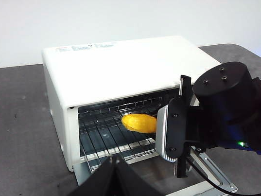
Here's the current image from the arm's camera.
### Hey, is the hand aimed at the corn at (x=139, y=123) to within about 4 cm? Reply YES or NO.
NO

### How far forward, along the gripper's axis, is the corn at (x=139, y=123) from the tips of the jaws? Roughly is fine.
20 cm

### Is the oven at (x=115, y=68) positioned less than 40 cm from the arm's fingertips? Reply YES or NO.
YES

